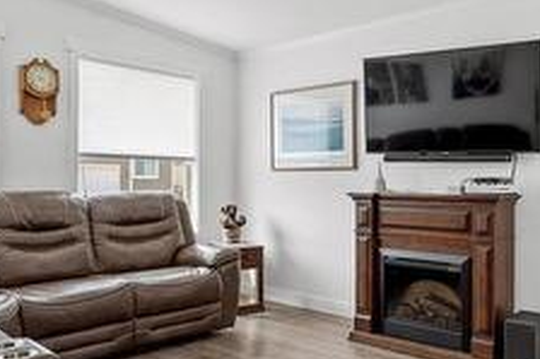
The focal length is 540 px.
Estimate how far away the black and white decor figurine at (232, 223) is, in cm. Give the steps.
Edges: (231, 203), (236, 244)
True size ≈ 35.4 cm
Apparent size = sqrt((236 - 231)^2 + (244 - 203)^2) = 41 px
Distance from the camera = focal length * true size / apparent size = 540 * 35.4 / 41 = 466.2 cm
